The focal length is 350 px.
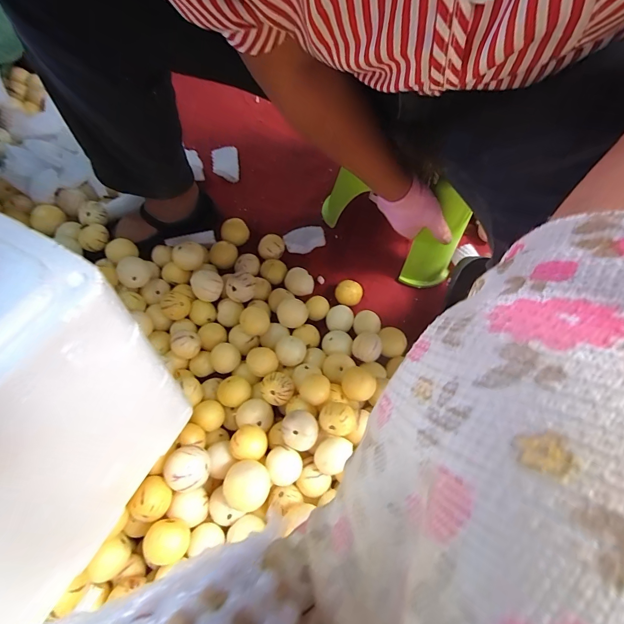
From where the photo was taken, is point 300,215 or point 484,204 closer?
point 484,204

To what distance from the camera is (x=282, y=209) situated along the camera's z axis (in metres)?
0.694

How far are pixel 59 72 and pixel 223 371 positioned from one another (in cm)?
40.7

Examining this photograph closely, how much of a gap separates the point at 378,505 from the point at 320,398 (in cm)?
40.8

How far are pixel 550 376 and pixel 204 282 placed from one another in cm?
55.7

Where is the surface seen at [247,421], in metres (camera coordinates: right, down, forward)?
(-0.090, 0.152, 0.481)

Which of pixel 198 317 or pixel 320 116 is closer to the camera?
pixel 320 116

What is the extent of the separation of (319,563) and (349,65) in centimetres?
25.0

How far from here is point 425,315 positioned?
62.7cm

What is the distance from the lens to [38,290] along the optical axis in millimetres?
177

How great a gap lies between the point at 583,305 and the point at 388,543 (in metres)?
0.054

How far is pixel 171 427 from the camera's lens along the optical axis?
15.03 inches

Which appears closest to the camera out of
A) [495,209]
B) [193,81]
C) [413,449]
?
[413,449]

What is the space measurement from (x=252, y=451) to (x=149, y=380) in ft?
0.685

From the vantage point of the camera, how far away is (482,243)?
68.9cm

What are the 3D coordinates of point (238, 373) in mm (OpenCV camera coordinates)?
(-116, 96, 544)

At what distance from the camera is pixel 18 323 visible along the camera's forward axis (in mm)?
169

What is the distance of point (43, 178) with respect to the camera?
0.606 m

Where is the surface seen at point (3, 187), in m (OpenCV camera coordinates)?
(-0.543, -0.219, 0.610)

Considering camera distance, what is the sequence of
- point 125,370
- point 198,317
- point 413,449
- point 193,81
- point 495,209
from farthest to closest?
point 193,81
point 198,317
point 495,209
point 125,370
point 413,449

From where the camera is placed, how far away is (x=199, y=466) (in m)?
0.419

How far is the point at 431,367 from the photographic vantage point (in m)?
0.066
